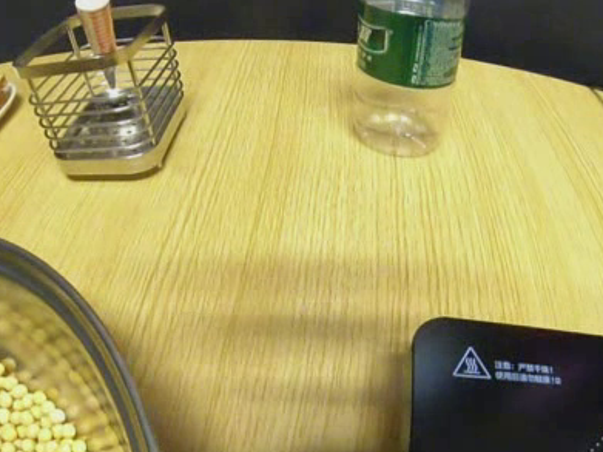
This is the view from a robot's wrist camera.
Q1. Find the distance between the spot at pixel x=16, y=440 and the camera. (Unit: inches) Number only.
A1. 7

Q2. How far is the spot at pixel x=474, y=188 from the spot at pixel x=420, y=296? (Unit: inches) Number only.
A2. 4

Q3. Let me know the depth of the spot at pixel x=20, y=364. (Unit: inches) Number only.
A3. 7

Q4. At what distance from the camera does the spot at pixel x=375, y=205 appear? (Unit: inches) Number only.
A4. 12

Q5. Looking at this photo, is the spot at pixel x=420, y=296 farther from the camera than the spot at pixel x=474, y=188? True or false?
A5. false

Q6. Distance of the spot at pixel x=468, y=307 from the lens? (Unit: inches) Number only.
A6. 10

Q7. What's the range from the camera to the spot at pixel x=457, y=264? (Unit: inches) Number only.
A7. 11

